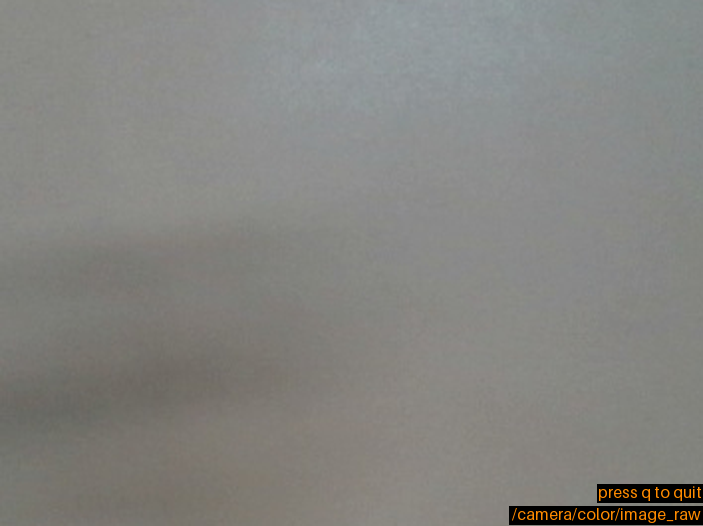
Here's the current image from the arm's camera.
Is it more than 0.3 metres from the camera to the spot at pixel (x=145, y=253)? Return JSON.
{"answer": true}

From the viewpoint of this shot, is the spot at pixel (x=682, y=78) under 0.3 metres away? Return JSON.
{"answer": false}

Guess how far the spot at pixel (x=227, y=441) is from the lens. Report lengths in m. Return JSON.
{"answer_m": 0.609}

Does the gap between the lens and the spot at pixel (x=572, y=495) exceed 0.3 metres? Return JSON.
{"answer": true}

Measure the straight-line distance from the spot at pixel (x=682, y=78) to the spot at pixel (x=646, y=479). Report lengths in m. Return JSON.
{"answer_m": 0.313}

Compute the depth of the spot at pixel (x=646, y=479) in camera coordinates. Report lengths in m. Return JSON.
{"answer_m": 0.638}

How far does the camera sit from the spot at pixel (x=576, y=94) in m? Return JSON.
{"answer_m": 0.576}

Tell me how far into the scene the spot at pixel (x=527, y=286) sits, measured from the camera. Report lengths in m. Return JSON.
{"answer_m": 0.601}

